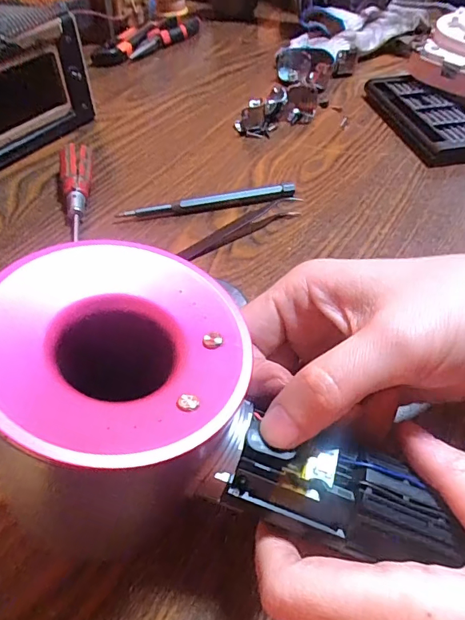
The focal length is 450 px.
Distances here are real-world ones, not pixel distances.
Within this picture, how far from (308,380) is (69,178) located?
0.283 meters

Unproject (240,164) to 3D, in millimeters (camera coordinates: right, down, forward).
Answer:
(7, -128, 395)

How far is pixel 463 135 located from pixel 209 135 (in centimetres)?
22.8

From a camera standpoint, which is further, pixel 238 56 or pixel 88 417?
pixel 238 56

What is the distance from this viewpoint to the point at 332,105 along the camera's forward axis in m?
0.476

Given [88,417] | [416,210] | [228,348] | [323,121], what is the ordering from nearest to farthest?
[88,417] < [228,348] < [416,210] < [323,121]

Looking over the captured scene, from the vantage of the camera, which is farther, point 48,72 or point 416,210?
point 48,72

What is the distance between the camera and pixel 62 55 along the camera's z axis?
400mm

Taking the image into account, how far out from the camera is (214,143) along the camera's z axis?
16.55 inches

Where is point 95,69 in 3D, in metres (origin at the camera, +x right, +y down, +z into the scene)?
(-0.164, -0.288, 0.536)

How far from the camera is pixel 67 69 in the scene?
1.346 feet

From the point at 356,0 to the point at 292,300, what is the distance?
0.581 m

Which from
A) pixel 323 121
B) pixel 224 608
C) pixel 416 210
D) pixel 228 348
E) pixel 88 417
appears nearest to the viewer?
pixel 88 417

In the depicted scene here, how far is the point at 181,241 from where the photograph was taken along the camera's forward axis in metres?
0.323

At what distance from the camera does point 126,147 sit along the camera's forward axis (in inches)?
16.47

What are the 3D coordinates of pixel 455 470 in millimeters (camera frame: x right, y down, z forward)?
(71, 51, 142)

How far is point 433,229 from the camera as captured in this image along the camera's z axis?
32.5cm

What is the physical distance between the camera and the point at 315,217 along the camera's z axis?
33.9cm

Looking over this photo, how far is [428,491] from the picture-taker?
14.4 cm

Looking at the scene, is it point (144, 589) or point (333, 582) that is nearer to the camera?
point (333, 582)

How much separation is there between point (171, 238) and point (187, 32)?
1.494 feet

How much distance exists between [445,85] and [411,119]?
70 millimetres

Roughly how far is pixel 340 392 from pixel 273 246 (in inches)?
7.80
